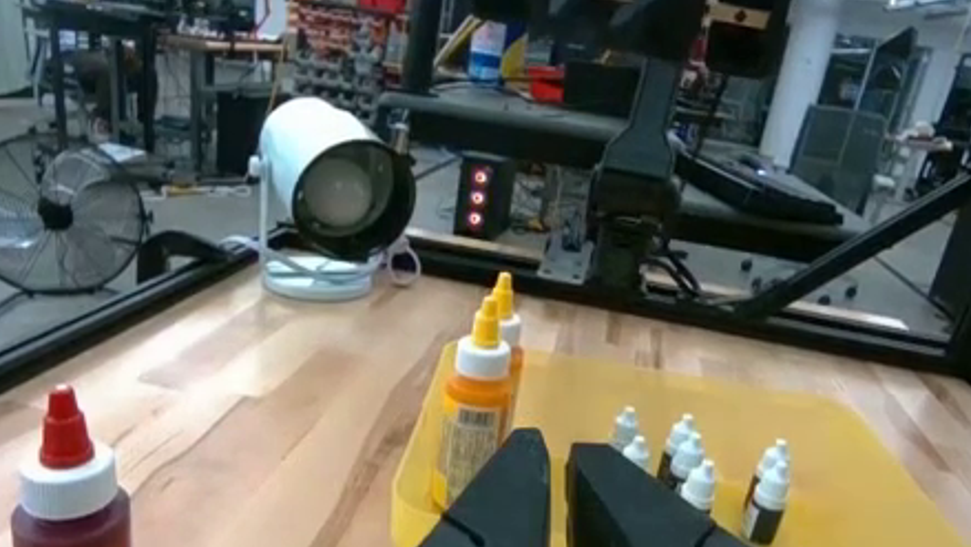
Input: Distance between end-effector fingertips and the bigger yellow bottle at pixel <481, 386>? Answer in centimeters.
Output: 23.8 cm, roughly.
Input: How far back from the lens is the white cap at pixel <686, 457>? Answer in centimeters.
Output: 39.0 cm, roughly.
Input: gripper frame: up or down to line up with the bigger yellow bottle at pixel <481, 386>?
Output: It's down.
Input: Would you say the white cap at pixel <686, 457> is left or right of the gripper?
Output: From what I can see, right.
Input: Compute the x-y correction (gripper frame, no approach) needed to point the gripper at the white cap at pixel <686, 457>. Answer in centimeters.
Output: Go 9.1 cm to the right and 13.8 cm down.
